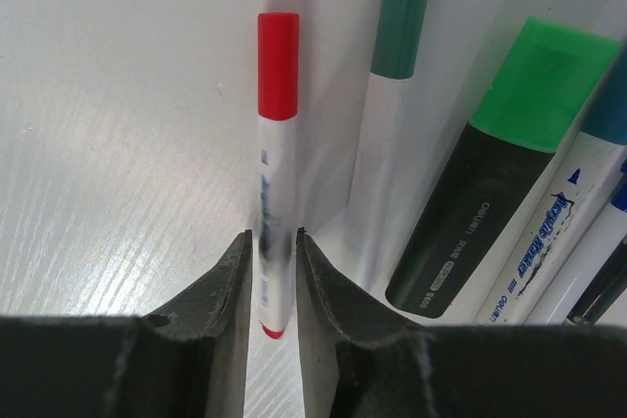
The red cap seen at (279, 23) — how long is it? (Unit: m) Tell me briefly.
=> Around 0.031 m, longest side.
I'd like the distance from the camera to the red cap seen at (279, 23). (Unit: m) Tell me briefly.
=> Somewhere near 0.113 m.
Please estimate how far the red cap seen at (279, 23) lies from the green cap seen at (558, 61). (Unit: m) Tell me briefly.
=> Best guess: 0.076 m.
Jaw opening for the red cap seen at (279, 23)? (Unit: m) Tell me briefly.
=> Close to 0.011 m.
